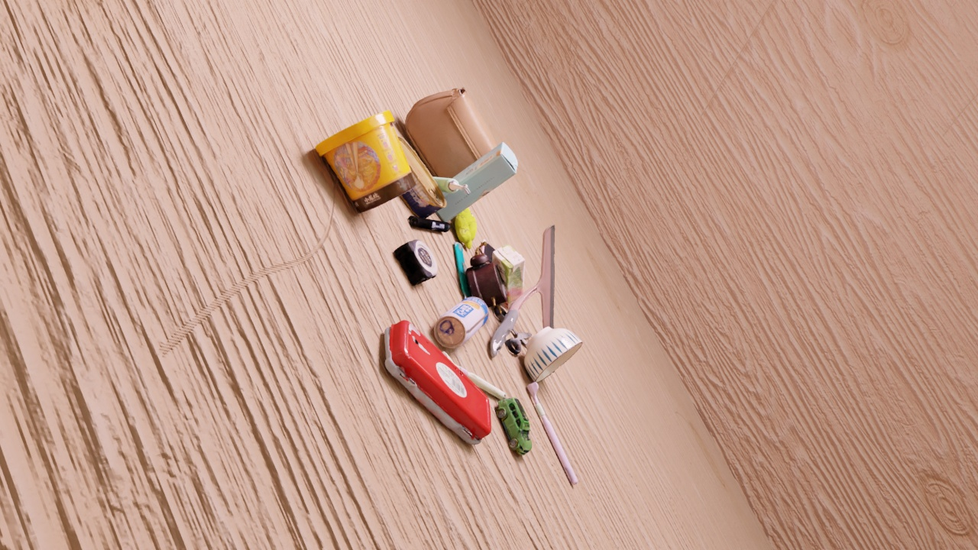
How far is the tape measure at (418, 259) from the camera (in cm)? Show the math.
Opposite edges: (405, 243), (428, 280)
True size across the view ≈ 6.7 cm
Size in the image = sqrt((428 - 405)^2 + (280 - 243)^2) = 44 px
Focal length ≈ 700 px
Depth = focal length * true size / size in the image = 700 * 6.7 / 44 = 106.6 cm
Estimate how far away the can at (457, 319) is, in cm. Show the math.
Opposite edges: (436, 341), (486, 305)
True size across the view ≈ 9.7 cm
Size in the image = sqrt((486 - 436)^2 + (341 - 305)^2) = 62 px
Depth = focal length * true size / size in the image = 700 * 9.7 / 62 = 109.5 cm
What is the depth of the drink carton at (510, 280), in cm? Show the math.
Opposite edges: (495, 249), (510, 308)
True size across the view ≈ 11.3 cm
Size in the image = sqrt((510 - 495)^2 + (308 - 249)^2) = 61 px
Depth = focal length * true size / size in the image = 700 * 11.3 / 61 = 129.7 cm
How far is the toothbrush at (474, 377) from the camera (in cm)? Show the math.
Opposite edges: (443, 353), (506, 397)
True size across the view ≈ 11.6 cm
Size in the image = sqrt((506 - 443)^2 + (397 - 353)^2) = 77 px
Depth = focal length * true size / size in the image = 700 * 11.6 / 77 = 105.5 cm
